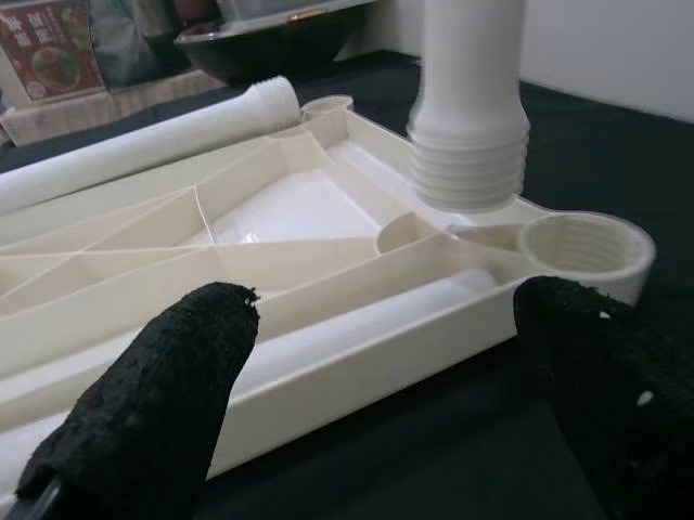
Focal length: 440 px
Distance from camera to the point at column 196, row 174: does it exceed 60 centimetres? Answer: No.
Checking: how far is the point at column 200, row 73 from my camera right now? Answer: 92.2 centimetres.
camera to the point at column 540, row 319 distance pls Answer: 9.0 centimetres.
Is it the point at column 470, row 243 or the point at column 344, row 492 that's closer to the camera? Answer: The point at column 344, row 492.
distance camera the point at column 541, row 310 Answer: 8.9 centimetres.
